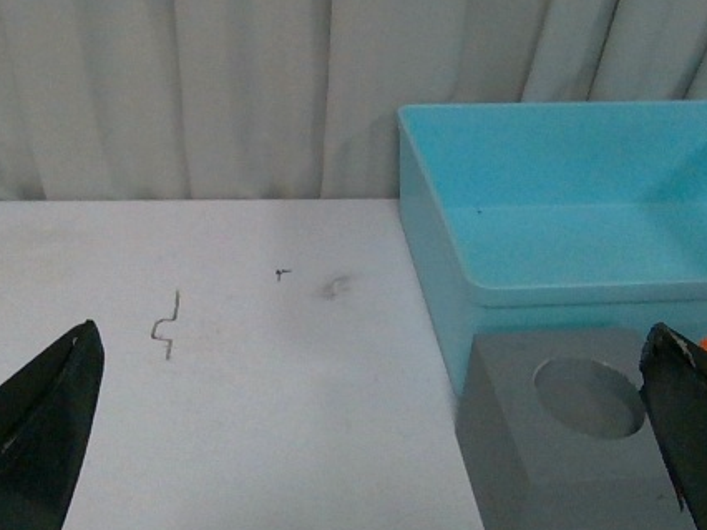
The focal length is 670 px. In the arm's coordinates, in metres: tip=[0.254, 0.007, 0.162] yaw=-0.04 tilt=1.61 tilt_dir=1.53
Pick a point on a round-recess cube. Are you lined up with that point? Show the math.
Round-recess cube: at (583, 474)
Going straight down, the gripper lands: below the image
Offset right in the image ≈ 0.116 m
Offset up in the image ≈ 0.112 m
Image right, in the arm's axes = (cos(yaw), sin(yaw)) = (cos(-0.04), sin(-0.04)) = (0.999, -0.040)
Image up, in the arm's axes = (-sin(yaw), cos(yaw)) = (0.040, 0.999)
Move = offset right × image right + offset up × image up = 0.116 × (0.999, -0.040) + 0.112 × (0.040, 0.999) = (0.120, 0.107) m
New position = tip + move = (0.254, 0.007) + (0.120, 0.107) = (0.374, 0.114) m
Distance to move = √(0.120² + 0.107²) = 0.161 m
Lined up (within 0.02 m)? 0.161 ≥ 0.02, so no
